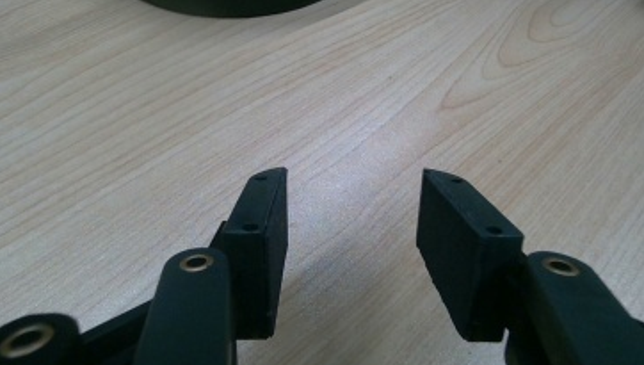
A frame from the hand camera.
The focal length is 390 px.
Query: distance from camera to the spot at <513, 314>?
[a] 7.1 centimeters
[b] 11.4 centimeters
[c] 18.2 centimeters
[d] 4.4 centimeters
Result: [a]
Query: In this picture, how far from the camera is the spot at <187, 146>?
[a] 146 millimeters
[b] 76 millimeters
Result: [a]
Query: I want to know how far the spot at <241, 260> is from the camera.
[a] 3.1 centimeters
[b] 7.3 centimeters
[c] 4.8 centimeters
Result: [b]
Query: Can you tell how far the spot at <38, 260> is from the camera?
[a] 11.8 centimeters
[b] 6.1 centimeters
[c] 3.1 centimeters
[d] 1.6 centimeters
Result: [a]
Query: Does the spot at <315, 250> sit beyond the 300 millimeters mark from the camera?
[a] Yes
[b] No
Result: [b]
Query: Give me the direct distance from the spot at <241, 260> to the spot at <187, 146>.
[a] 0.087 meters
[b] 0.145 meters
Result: [a]
